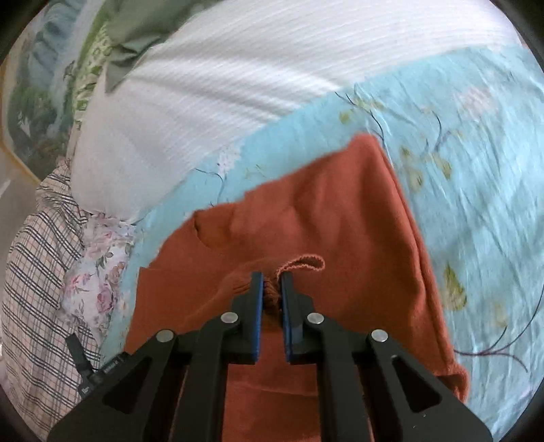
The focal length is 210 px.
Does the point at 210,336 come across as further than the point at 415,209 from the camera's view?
No

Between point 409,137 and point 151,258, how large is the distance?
533mm

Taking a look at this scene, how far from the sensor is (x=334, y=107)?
0.890 feet

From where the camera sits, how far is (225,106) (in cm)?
32.8

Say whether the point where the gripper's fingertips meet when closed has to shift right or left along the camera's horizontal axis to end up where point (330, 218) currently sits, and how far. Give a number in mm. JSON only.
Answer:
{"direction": "right", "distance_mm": 54}

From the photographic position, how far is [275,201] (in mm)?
233

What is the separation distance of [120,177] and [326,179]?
52.7 centimetres

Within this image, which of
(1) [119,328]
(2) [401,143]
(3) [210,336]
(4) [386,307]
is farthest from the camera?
(1) [119,328]

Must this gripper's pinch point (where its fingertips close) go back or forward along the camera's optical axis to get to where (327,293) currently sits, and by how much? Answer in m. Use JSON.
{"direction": "forward", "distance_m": 0.027}

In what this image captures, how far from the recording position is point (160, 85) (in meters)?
0.281

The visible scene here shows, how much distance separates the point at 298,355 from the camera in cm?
6.4

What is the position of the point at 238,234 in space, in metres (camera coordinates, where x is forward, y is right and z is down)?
(0.252, -0.036, 0.010)

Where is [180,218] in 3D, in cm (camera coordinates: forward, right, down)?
(41.5, -18.6, -1.6)

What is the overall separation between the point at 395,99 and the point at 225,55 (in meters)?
0.271

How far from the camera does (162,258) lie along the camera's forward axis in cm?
32.9

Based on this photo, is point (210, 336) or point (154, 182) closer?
point (210, 336)

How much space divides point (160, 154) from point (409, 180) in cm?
45.6

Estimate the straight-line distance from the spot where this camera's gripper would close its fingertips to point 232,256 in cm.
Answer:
13.5

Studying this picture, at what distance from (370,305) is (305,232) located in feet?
0.301

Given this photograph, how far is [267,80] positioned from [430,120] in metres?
0.259

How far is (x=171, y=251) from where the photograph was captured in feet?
1.077

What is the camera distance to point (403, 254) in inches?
4.93

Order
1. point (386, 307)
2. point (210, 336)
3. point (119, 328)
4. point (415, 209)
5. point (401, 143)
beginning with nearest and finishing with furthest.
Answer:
point (210, 336), point (386, 307), point (415, 209), point (401, 143), point (119, 328)

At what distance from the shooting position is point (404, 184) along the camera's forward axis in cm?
15.5

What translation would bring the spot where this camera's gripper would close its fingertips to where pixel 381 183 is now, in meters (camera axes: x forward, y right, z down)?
(0.027, 0.095, -0.073)

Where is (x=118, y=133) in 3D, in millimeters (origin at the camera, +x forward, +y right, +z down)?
(344, -333, -206)

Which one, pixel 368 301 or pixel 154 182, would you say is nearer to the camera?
pixel 368 301
